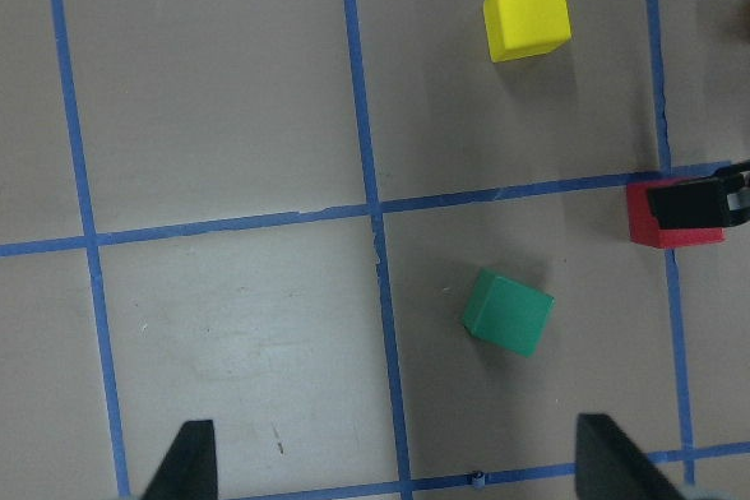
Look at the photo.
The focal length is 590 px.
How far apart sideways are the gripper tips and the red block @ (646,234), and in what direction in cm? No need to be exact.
22 cm to the right
